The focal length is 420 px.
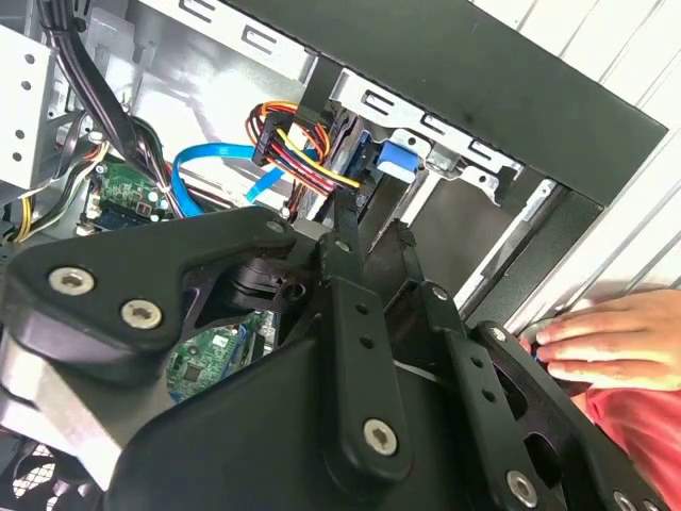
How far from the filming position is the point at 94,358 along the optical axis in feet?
0.207

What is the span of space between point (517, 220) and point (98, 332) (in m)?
0.166

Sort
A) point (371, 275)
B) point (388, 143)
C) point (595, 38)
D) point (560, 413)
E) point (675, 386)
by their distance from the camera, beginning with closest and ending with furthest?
point (560, 413) → point (371, 275) → point (388, 143) → point (595, 38) → point (675, 386)

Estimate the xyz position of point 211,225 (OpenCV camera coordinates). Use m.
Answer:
(-0.029, -0.007, 0.097)

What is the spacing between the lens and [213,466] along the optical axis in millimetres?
56

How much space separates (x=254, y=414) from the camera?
6.5 cm

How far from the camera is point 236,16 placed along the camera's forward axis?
0.460 feet

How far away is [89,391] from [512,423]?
0.072 meters

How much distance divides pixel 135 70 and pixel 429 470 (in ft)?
0.873

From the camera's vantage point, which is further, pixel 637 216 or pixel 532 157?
pixel 637 216

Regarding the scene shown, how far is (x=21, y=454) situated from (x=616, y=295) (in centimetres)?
54.9

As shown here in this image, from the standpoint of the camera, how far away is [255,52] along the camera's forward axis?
0.147 m

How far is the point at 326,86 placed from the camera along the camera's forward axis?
152 millimetres

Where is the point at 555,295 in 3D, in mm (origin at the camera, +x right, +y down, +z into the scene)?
(212, 41, 410)

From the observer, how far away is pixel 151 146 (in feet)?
0.841

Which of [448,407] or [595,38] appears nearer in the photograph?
[448,407]

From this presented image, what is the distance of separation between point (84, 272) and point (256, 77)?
273 mm

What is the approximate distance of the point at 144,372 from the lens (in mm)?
66

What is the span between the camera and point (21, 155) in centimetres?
16.9

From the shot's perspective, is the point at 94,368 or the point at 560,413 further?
the point at 560,413

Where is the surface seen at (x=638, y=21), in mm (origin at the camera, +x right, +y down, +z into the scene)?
(211, -163, 294)

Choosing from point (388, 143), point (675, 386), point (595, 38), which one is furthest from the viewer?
point (675, 386)
